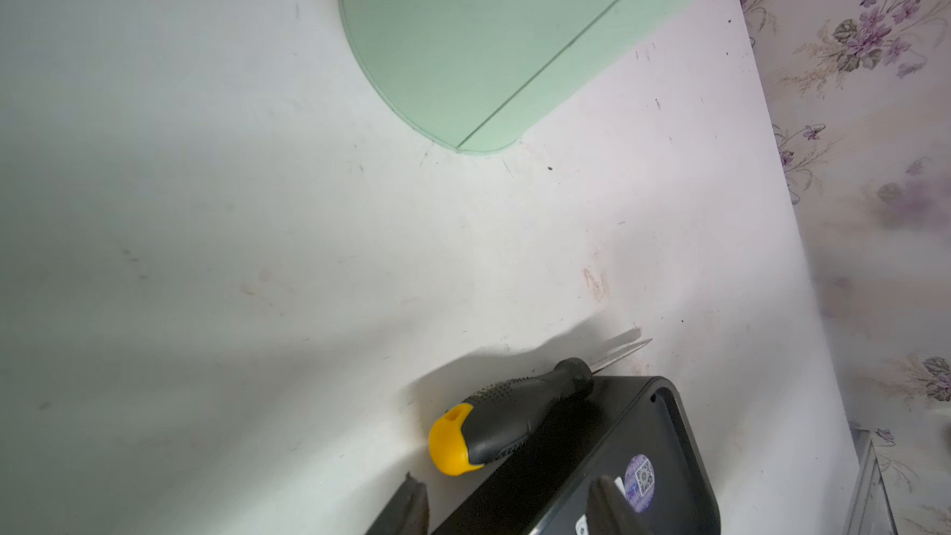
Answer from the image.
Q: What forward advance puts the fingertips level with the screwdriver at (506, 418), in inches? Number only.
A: 1.8
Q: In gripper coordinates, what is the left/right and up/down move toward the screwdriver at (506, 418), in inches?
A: 0.1 left / 0.8 down
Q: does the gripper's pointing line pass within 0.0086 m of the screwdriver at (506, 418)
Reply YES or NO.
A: NO
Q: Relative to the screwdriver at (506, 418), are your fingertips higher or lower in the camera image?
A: lower
